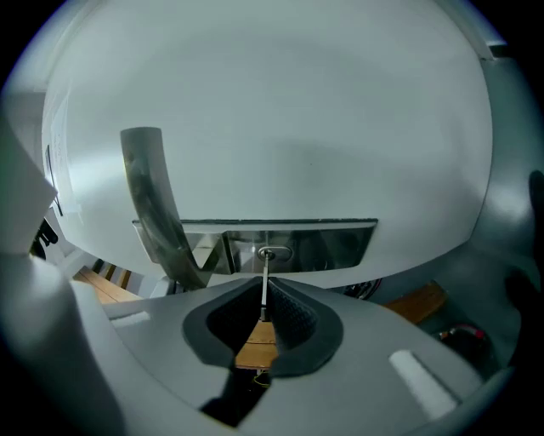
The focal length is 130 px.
Operator: keyhole visible? (Y/N)
Robot: Y
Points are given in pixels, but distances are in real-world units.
Operator: I want to know how far the point at (212, 203) is from the point at (280, 196). Roughly is fine. Tell me briefly.
Robot: Somewhere around 7 cm.
